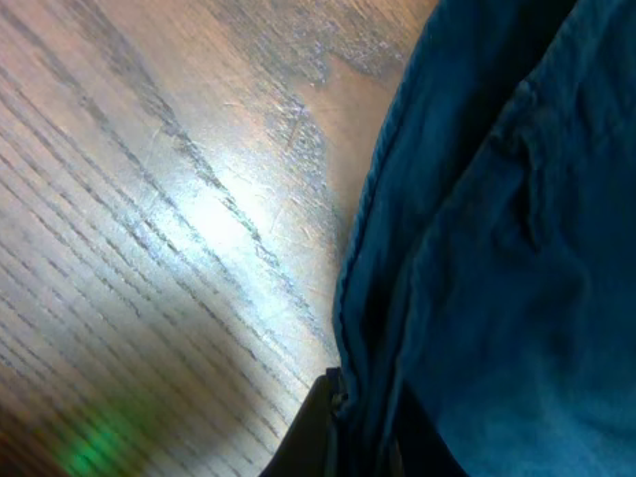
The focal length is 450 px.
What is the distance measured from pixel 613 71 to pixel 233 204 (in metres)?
0.116

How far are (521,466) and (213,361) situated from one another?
0.355ft

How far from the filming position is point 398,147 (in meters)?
0.123

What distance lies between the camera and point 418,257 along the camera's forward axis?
0.419 ft

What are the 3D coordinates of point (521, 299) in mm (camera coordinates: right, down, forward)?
(63, 19, 132)

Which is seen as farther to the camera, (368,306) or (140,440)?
(140,440)

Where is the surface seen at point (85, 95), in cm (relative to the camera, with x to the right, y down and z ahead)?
(-6.3, -3.9, 12.7)

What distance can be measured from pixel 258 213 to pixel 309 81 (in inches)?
1.55

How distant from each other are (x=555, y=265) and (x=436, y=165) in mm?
49

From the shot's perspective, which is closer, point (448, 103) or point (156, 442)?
point (448, 103)

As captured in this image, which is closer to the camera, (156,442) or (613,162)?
(613,162)

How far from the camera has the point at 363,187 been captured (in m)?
0.127

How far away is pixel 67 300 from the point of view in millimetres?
139

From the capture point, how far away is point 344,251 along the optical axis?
13.1cm

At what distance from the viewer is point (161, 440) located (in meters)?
0.147

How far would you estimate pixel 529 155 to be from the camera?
125 millimetres

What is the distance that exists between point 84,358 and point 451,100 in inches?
5.26

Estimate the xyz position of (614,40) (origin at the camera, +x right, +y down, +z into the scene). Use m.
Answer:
(0.084, -0.056, 0.118)

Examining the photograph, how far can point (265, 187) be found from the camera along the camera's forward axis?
12.9 centimetres

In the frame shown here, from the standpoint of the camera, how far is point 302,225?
13.1 cm

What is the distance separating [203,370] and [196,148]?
0.067 m
